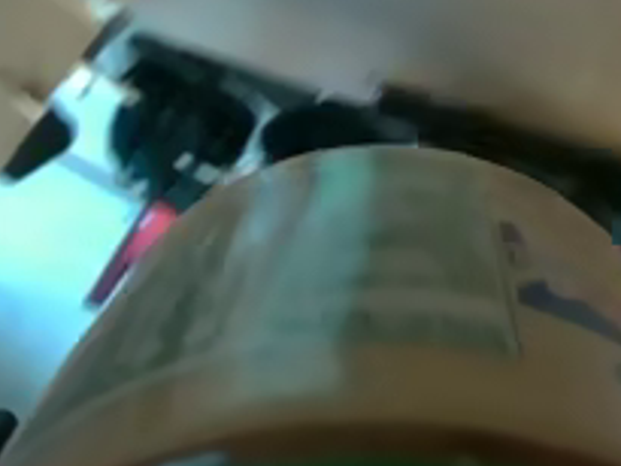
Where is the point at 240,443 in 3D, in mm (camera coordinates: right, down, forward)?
(-4, 14, 70)

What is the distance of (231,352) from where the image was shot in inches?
3.12

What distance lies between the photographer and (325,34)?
52.4cm

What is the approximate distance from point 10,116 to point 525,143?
555mm

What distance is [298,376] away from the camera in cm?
7.4

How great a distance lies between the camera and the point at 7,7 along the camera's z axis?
0.85 m

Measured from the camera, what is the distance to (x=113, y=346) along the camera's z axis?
0.09m

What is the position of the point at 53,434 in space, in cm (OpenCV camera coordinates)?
(-2.0, 1.6, 8.3)

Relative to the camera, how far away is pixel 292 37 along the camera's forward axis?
0.58 metres

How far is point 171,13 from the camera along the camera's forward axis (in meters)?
0.74

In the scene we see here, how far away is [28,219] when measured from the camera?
329.9cm

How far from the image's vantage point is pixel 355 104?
2.044ft

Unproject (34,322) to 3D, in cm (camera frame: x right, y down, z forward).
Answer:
(-88.6, 27.8, 336.8)
